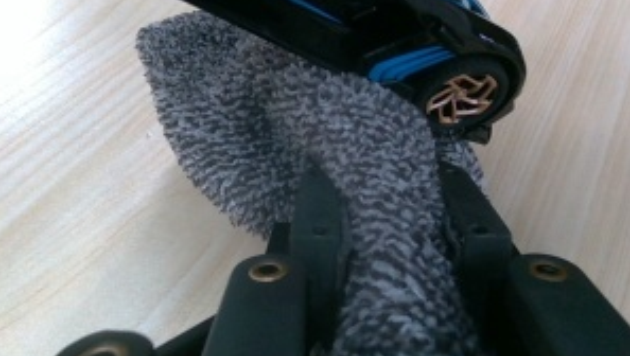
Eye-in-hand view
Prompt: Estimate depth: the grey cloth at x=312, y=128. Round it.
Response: Roughly 10 cm

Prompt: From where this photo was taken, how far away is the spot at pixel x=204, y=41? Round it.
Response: Roughly 14 cm

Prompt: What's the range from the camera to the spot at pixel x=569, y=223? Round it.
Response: Roughly 19 cm

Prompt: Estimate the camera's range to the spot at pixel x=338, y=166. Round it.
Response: Roughly 10 cm

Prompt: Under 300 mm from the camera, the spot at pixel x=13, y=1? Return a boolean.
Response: True

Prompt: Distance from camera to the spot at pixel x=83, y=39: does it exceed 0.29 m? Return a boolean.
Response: False

